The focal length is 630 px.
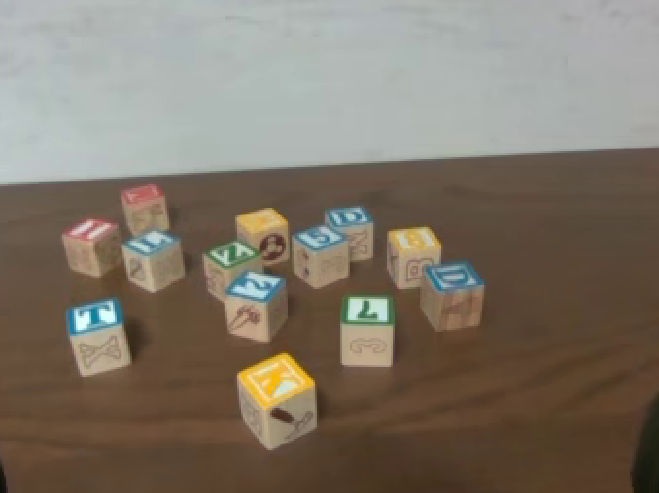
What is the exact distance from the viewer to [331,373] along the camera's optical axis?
36.0cm

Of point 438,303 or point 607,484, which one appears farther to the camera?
point 438,303

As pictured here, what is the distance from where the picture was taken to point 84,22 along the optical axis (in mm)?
541

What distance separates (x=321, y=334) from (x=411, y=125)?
0.983 ft

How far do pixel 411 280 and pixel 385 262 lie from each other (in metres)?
0.039

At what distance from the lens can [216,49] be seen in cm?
56.4

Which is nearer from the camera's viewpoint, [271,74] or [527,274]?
[527,274]

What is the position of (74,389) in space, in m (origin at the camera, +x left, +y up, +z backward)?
(0.145, -0.081, -0.352)

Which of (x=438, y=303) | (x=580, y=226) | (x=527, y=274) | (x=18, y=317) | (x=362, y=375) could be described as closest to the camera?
(x=362, y=375)

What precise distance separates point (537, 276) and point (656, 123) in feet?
1.031

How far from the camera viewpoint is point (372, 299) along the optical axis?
0.366 m

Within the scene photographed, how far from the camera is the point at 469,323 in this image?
1.301 ft

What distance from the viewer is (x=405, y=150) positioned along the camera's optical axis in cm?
63.2

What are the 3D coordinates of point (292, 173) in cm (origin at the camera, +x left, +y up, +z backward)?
(3.6, 7.0, -61.2)

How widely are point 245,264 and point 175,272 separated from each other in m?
0.062

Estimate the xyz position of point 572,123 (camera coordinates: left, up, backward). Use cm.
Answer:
(-24.3, 12.3, -63.9)

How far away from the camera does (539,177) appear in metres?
0.590

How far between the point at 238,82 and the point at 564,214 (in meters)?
0.310

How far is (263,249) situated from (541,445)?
22.4cm

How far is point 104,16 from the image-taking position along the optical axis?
1.772 feet

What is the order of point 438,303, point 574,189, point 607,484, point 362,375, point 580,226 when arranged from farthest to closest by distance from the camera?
point 574,189
point 580,226
point 438,303
point 362,375
point 607,484

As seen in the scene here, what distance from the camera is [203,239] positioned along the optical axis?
1.639 ft
